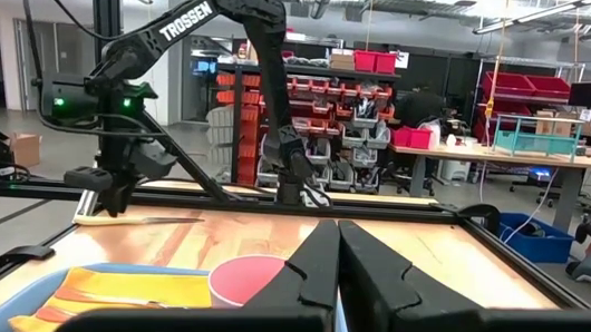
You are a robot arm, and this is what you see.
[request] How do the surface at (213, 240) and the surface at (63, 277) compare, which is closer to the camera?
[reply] It looks like the surface at (63, 277) is nearer.
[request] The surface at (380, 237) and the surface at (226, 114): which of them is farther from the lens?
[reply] The surface at (226, 114) lies farther out.
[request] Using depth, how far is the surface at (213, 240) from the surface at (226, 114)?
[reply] 2.00 meters
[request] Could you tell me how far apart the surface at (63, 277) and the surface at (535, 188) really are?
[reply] Somewhere around 4.24 meters.
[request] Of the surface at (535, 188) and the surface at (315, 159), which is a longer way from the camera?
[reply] The surface at (535, 188), by depth.
